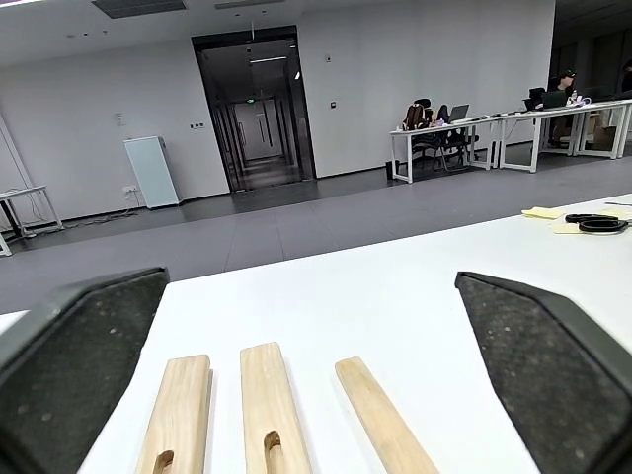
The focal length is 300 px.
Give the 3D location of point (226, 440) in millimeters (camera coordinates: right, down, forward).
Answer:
(-62, 132, 214)

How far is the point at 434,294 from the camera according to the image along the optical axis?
35.4 cm

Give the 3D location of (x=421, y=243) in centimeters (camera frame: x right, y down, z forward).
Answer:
(18.2, -2.0, 51.2)

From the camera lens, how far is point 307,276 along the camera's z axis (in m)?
0.445

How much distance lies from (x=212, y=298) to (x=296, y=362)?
196 mm

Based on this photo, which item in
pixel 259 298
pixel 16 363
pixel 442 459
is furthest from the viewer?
pixel 259 298

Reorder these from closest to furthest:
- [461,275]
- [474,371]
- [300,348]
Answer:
[461,275] → [474,371] → [300,348]

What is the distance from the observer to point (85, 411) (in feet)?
0.199

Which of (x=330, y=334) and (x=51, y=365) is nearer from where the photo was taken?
(x=51, y=365)

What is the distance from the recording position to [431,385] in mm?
230

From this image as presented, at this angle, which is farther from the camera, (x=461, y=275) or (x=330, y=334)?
(x=330, y=334)

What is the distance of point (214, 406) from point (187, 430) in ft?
0.097

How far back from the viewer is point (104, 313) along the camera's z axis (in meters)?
0.068

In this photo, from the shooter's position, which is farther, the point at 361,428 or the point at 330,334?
the point at 330,334

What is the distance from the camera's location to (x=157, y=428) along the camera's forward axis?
0.220 metres

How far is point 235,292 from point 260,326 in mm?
103

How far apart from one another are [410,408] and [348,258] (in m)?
0.295

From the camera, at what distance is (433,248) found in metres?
0.487

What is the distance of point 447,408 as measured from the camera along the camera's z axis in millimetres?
211

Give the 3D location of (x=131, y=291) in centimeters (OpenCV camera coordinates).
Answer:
(-4.8, 1.0, 7.9)

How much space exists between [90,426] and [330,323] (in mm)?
275

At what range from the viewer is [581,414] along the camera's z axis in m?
0.051

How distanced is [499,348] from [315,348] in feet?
0.758
